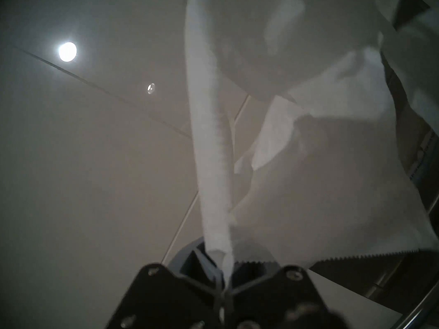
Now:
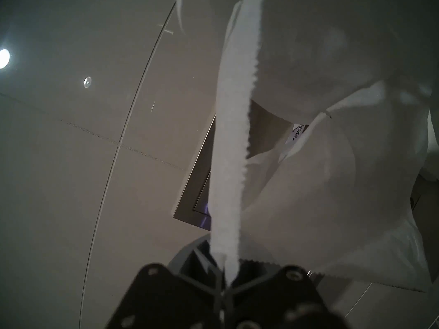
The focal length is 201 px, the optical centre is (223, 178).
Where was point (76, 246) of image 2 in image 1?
[144, 260]
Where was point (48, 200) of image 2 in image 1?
[122, 204]
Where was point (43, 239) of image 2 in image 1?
[106, 246]
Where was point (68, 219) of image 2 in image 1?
[142, 228]
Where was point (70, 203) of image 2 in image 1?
[148, 212]
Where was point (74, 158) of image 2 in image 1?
[163, 162]
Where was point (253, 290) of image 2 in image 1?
on the gripper
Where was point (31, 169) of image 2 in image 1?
[107, 167]
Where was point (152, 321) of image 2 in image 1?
on the gripper
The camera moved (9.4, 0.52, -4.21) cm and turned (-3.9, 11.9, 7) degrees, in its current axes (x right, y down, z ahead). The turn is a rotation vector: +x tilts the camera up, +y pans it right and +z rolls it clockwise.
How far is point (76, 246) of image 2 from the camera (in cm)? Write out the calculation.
In image 1: (144, 260)
Lens distortion: too large to triangulate
Depth by eye ≈ 32.2 cm
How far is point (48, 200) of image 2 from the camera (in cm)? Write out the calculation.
In image 1: (122, 204)
Lens distortion: too large to triangulate
Depth by eye ≈ 30.1 cm
